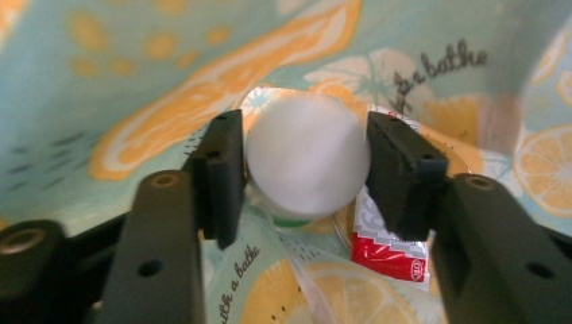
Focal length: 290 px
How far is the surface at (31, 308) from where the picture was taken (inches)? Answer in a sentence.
The distance from the camera to the surface at (31, 308) is 2.0 inches.
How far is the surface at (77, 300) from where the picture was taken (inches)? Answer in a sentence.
The distance from the camera to the surface at (77, 300) is 2.5 inches.
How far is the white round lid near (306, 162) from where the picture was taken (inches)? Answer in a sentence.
The distance from the camera to the white round lid near (306, 162) is 3.9 inches.
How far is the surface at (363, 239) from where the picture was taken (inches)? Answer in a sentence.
The distance from the camera to the surface at (363, 239) is 5.1 inches.
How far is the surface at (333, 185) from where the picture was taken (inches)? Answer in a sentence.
The distance from the camera to the surface at (333, 185) is 3.9 inches.
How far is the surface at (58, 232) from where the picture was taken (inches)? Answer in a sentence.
The distance from the camera to the surface at (58, 232) is 2.4 inches.
